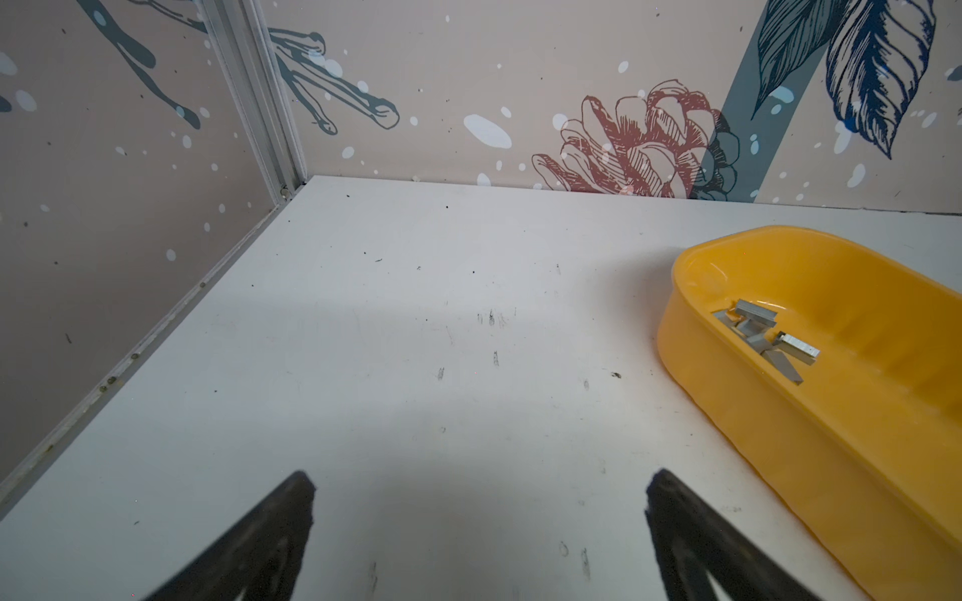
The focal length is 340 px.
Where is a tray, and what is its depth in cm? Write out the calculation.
Location: (677, 334)
Opposite edges: (808, 229), (808, 531)
Size in pixels = 531 − 229 = 302 px
Real size ≈ 19.0 cm
Depth = focal length × real size / size in pixels = 340 × 19.0 / 302 = 21.4 cm
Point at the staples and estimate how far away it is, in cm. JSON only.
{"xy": [765, 334], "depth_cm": 26.0}
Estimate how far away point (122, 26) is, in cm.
27.0
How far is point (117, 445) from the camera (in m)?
0.19
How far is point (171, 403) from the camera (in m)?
0.21
